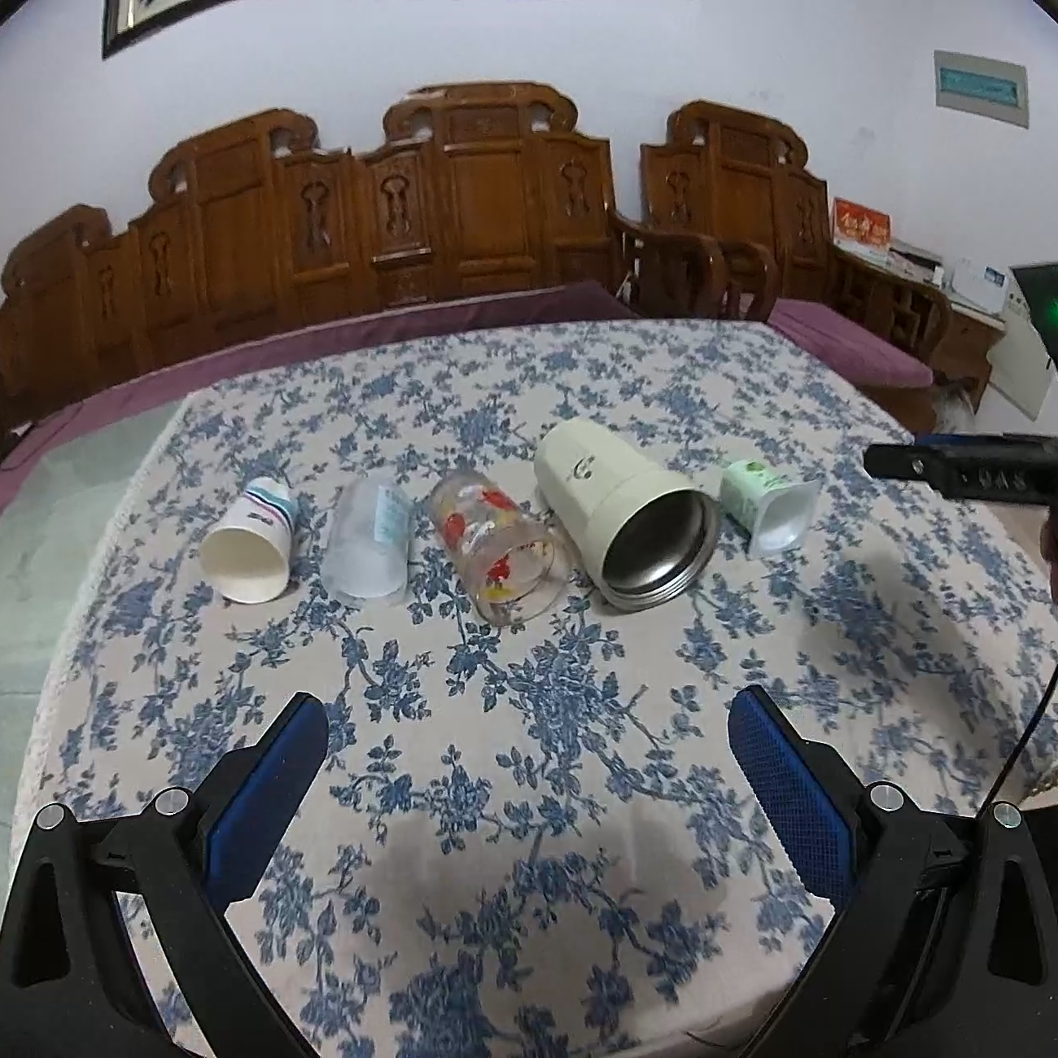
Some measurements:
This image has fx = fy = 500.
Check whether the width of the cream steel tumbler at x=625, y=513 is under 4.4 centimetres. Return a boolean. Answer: False
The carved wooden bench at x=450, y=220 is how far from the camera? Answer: 110.5 centimetres
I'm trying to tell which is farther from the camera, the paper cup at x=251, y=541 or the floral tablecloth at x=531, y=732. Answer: The paper cup
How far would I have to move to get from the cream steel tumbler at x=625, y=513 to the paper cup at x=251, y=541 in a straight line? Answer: 24.7 centimetres
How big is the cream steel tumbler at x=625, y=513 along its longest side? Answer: 14.2 centimetres
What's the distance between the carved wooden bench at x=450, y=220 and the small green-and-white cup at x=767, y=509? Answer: 120.3 centimetres
